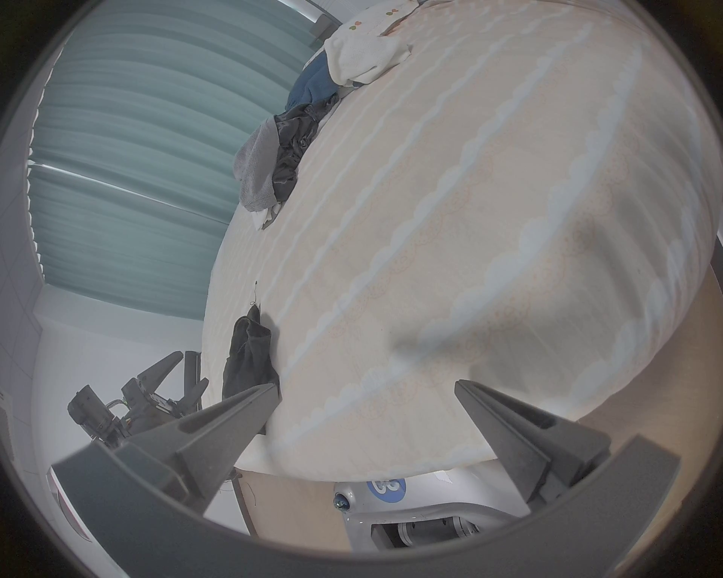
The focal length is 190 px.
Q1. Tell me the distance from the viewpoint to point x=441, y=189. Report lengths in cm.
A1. It's 13.3 cm away.

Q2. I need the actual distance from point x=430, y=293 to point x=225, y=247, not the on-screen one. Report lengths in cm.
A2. 130.4 cm

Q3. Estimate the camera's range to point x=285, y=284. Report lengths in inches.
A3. Depth: 11.1 in.

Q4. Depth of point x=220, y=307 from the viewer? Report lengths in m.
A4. Looks like 0.703 m.

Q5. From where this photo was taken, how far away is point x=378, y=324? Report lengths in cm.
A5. It's 15.1 cm away.

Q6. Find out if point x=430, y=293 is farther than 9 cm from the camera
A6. Yes.

